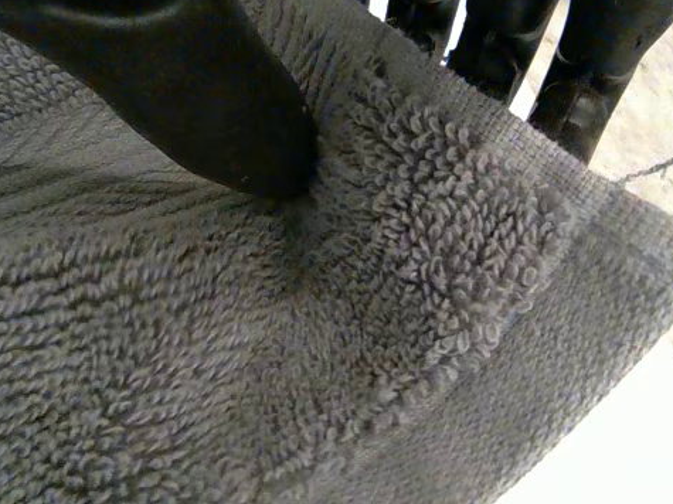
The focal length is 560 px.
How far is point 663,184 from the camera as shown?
0.46 m

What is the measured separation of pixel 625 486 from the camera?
1.247 feet

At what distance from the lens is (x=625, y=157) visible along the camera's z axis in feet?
1.53

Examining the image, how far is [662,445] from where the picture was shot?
423mm

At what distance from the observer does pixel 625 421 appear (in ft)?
1.33
